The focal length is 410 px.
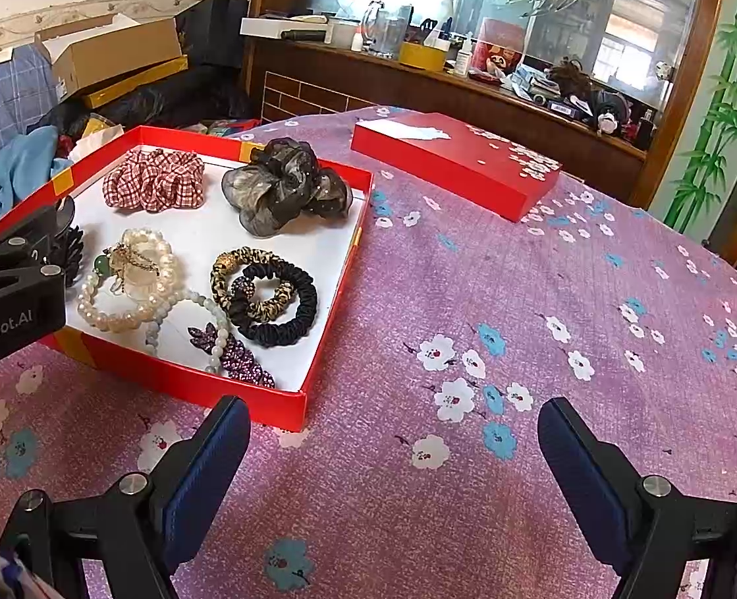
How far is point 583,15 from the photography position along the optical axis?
673mm

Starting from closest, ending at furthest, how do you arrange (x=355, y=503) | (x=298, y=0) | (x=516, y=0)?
(x=355, y=503)
(x=516, y=0)
(x=298, y=0)

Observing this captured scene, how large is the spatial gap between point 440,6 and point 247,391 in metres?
1.135

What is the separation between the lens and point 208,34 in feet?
3.383

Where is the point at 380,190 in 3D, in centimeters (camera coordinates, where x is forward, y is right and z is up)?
(41.0, 1.2, 11.3)

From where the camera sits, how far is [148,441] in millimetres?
159

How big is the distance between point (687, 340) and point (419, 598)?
351mm

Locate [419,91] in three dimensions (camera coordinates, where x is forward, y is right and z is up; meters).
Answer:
(0.826, 0.110, 0.471)

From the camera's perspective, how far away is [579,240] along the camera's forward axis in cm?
42.3

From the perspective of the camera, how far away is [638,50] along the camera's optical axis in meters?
0.634

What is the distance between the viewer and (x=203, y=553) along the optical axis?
12.8cm

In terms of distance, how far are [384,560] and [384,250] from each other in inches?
9.11

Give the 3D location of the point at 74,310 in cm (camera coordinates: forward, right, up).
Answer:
(19.9, -18.0, -0.8)

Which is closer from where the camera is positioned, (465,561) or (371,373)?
(465,561)

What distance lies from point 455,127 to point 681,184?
622mm

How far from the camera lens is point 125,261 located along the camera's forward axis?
20.9 centimetres

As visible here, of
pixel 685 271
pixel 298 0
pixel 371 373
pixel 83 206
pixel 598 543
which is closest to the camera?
pixel 598 543

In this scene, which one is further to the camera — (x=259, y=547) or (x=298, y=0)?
(x=298, y=0)

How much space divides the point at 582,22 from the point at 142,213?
976 millimetres

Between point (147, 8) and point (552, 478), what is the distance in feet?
5.878

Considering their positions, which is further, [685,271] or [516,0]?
[516,0]

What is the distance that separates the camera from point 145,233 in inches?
8.80

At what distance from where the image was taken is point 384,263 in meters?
0.305
